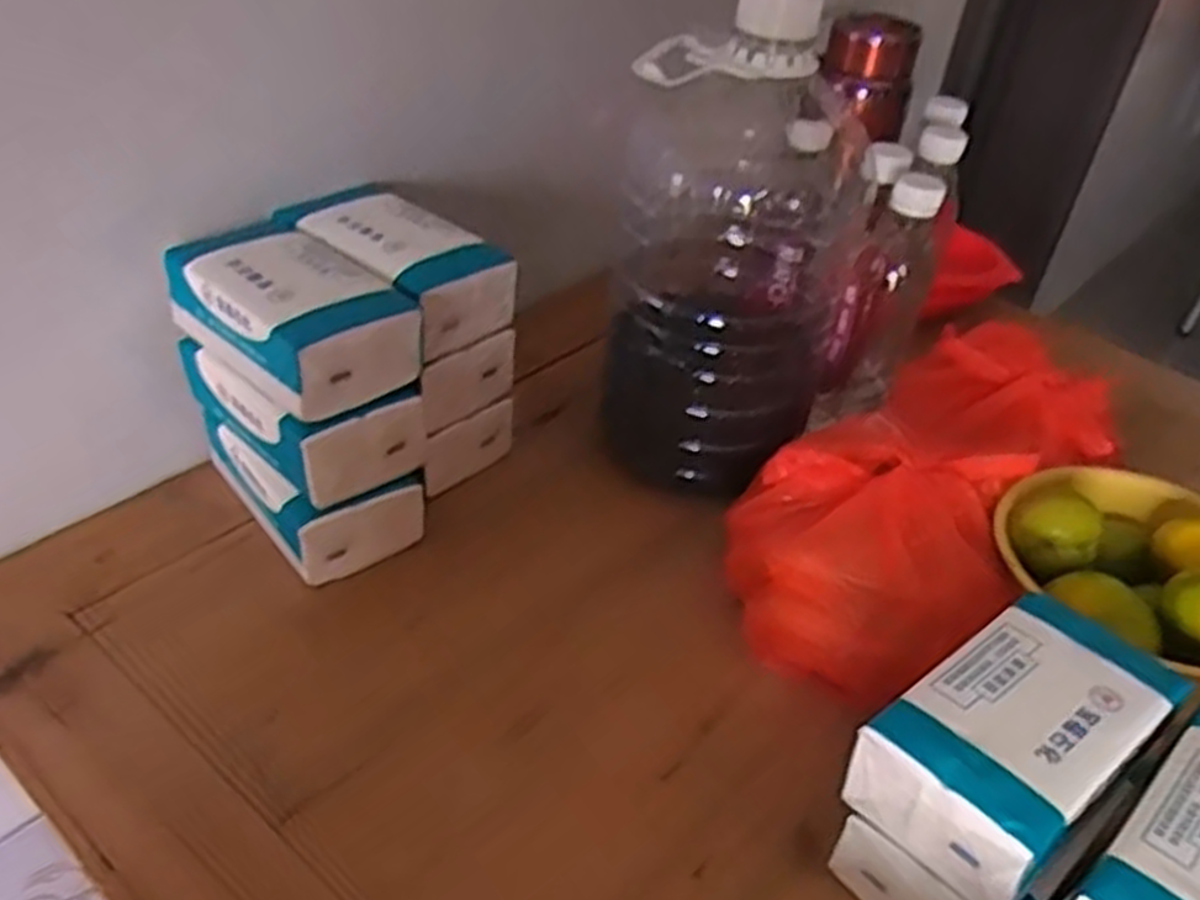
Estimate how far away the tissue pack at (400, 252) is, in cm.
67.3
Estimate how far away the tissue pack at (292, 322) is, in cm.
61.8
